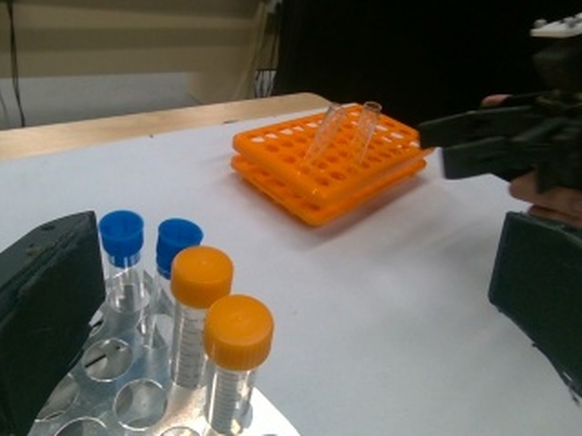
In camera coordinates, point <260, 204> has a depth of 0.39 meters.
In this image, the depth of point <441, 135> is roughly 0.36 meters.
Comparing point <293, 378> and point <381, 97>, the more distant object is point <381, 97>.
